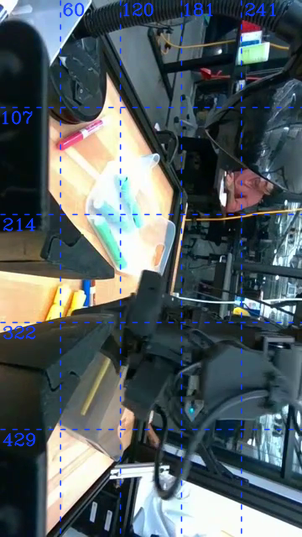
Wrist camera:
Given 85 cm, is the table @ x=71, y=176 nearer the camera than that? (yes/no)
yes
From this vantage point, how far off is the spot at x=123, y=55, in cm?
195.0 cm
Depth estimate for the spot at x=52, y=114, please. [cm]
32.2 cm
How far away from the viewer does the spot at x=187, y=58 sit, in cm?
293.6 cm
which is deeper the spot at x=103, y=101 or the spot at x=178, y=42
the spot at x=178, y=42
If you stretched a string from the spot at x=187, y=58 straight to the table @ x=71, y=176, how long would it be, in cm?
341.4 cm
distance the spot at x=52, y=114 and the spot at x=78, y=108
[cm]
3.2 cm
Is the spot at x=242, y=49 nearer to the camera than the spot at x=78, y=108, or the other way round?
the spot at x=78, y=108
